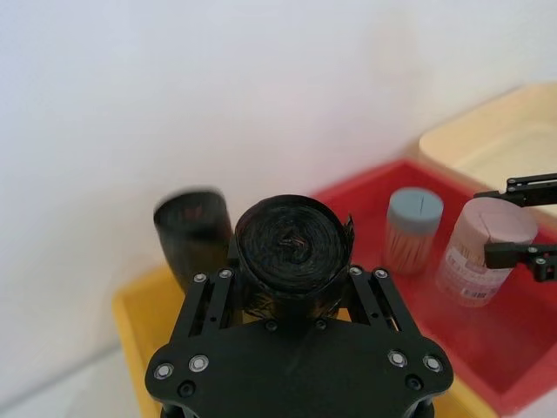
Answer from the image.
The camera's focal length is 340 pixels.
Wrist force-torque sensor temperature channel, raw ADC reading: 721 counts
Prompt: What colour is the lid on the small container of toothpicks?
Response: Blue-grey

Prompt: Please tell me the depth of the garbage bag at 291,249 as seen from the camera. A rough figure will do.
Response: 133 mm

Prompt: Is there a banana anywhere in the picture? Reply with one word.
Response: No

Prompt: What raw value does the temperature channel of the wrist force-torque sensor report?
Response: The temperature channel reports 721 counts.

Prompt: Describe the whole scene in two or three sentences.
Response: A black gripper holds a tightly wound black roll above a yellow bin, with another dark roll or cylinder standing behind it. To the right, a red bin holds a small container of toothpicks and a pinkish container that a second black gripper is reaching around. A cream-coloured bin sits further back against a plain white wall.

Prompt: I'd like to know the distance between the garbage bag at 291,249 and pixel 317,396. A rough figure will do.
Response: 53 mm

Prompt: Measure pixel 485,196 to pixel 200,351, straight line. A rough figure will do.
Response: 249 mm

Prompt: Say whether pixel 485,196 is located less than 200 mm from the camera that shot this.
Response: no

